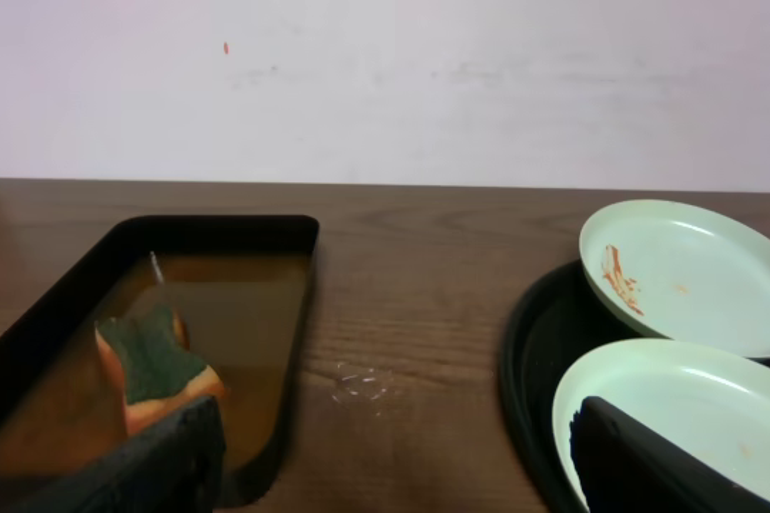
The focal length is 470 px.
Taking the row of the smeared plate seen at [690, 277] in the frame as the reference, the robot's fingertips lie below it.
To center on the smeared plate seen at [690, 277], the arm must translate right.
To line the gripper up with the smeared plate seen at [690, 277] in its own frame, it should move 0.254 m right and 0.119 m down.
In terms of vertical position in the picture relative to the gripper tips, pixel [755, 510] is further down.
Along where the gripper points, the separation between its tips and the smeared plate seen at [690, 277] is 0.282 m.
